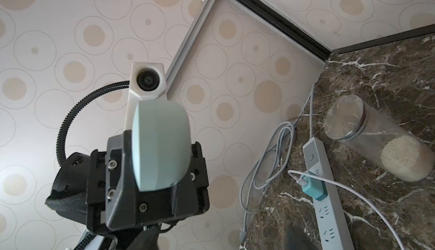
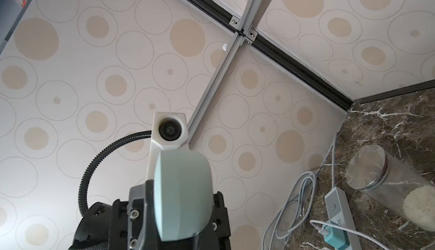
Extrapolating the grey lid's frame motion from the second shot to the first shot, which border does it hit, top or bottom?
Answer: top
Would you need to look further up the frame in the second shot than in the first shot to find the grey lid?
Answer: no
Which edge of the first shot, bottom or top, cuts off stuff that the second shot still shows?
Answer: top
